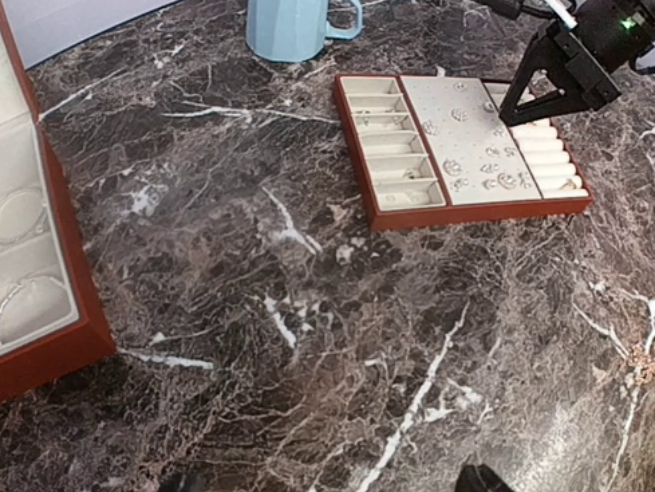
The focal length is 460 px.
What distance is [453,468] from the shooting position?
0.265 meters

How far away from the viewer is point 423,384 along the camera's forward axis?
293mm

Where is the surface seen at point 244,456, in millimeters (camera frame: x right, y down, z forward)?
(-50, 127, 256)

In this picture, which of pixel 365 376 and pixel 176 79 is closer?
pixel 365 376

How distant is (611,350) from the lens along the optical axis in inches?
12.59

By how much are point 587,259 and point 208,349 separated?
1.050 ft

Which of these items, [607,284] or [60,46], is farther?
[60,46]

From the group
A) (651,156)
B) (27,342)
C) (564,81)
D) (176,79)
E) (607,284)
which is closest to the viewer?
(27,342)

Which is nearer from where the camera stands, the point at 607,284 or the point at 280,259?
the point at 280,259

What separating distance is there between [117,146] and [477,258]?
0.311m

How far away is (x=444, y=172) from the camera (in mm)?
355

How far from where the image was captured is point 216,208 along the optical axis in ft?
1.116

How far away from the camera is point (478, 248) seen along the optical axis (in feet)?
1.153

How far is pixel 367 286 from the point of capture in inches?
12.75

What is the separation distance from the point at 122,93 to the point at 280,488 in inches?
14.35

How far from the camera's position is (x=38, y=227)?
30.4 cm

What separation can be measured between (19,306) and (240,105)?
0.252 m

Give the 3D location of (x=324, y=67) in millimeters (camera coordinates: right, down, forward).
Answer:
(-2, -178, 437)

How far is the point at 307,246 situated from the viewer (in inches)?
13.13

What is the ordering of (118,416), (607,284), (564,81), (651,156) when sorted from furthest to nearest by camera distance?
(651,156) → (607,284) → (564,81) → (118,416)

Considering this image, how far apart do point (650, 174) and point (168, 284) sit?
1.672 ft

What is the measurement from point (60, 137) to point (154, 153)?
0.097 meters

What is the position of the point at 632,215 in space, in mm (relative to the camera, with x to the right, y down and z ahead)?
(312, -32, 398)
